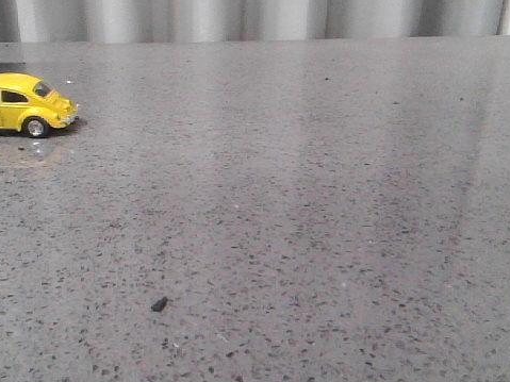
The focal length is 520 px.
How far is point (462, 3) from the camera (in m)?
0.718
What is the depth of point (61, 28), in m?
0.749
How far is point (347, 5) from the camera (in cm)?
76.5
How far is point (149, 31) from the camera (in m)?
0.762
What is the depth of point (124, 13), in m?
0.709
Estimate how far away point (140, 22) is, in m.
0.736
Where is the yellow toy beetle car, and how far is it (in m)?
(25, 102), 0.379 m
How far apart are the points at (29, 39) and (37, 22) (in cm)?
2.6
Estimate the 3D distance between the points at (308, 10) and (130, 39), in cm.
24.5
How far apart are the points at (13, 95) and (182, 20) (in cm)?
44.4
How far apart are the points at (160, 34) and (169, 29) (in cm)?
2.5
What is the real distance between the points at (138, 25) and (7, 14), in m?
0.227
